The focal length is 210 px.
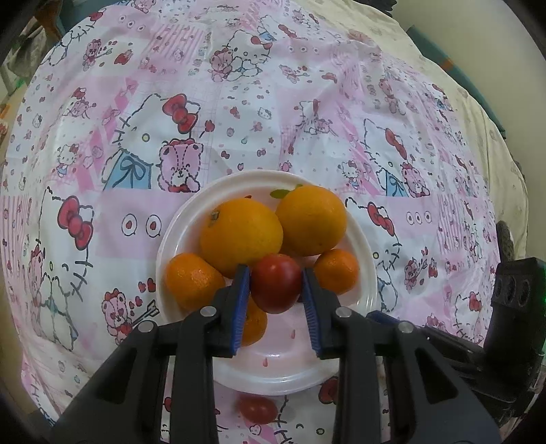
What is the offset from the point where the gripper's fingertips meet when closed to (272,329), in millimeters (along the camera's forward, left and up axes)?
(36, 1, -61)

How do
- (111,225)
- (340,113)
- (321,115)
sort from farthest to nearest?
(340,113), (321,115), (111,225)

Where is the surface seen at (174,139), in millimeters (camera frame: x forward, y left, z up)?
(182, 99, 79)

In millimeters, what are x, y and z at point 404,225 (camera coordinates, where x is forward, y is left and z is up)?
(239, -171, -8)

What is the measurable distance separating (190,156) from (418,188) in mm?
317

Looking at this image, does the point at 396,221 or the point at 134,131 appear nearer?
the point at 134,131

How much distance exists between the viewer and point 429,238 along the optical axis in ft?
0.808

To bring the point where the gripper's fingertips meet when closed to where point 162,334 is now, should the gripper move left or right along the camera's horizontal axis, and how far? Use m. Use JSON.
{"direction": "left", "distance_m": 0.044}

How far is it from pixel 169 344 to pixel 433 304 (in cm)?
33.7

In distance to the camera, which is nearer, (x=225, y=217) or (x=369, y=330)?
(x=369, y=330)

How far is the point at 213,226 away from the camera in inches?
5.51

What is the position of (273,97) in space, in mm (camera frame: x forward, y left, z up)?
(230, 1, 151)

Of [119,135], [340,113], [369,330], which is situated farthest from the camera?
[340,113]

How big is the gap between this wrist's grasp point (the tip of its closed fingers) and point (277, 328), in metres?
0.072

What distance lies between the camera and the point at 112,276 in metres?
0.128

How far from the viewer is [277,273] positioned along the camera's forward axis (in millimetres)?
112

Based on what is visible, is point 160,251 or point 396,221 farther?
point 396,221

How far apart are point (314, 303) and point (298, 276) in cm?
2.9

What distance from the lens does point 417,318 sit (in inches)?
8.37

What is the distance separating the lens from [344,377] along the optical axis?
0.047 m

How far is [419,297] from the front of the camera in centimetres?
23.4

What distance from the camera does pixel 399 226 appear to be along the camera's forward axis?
0.774 ft

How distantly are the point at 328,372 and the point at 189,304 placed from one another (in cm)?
12.6

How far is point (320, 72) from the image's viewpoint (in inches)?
10.95

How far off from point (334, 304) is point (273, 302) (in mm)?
39

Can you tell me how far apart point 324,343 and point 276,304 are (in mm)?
51

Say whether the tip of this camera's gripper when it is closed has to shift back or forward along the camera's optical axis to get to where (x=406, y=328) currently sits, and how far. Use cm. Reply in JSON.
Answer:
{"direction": "back", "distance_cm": 6.8}
